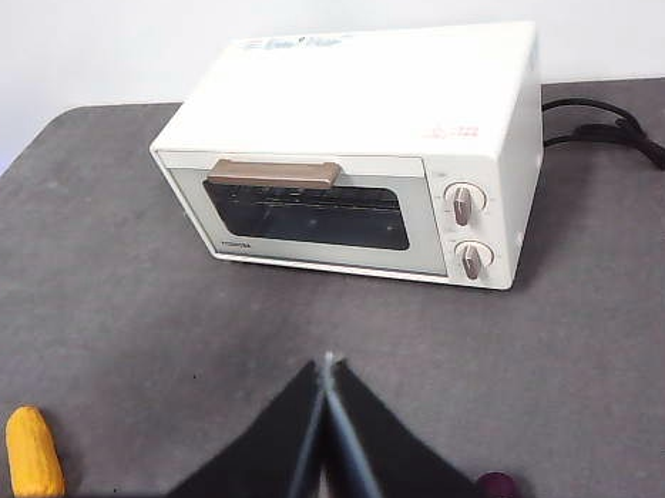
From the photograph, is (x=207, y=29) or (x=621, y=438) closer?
(x=621, y=438)

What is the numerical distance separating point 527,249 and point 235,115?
0.35 meters

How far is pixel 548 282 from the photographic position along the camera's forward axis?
670 millimetres

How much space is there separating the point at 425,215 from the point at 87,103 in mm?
840

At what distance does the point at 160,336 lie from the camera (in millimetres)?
757

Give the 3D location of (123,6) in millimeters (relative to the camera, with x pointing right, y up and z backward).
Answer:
(-326, 378, -1004)

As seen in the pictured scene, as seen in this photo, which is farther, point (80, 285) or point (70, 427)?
point (80, 285)

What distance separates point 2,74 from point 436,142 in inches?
38.98

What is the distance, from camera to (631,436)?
0.54m

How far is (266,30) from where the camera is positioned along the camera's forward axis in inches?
37.82

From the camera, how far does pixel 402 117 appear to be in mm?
585

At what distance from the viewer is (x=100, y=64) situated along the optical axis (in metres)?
1.11

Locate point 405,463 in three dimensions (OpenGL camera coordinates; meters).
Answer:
(0.010, -0.029, -0.088)

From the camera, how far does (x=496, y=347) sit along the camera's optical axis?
632mm

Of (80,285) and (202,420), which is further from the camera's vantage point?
(80,285)

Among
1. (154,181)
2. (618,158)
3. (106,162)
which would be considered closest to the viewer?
(618,158)

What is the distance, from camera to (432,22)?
34.33 inches

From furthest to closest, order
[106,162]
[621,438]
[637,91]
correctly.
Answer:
[106,162] > [637,91] > [621,438]

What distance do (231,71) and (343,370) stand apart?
0.66 metres

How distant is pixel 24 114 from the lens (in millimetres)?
1268

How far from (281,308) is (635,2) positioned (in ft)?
1.84

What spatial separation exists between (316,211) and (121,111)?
2.143 ft

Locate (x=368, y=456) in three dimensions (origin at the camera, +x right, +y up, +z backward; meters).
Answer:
(0.005, -0.029, -0.090)
